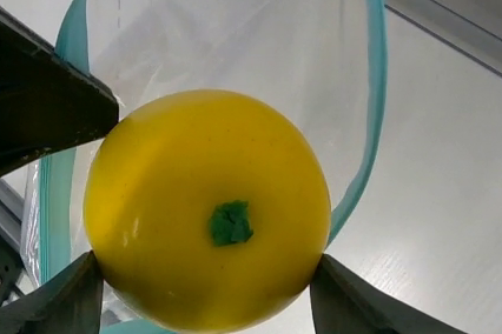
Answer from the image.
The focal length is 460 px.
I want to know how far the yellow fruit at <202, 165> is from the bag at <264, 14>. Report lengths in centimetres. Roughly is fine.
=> about 25 centimetres
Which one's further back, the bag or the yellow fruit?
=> the bag
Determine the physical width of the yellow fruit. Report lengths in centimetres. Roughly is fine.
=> about 7 centimetres
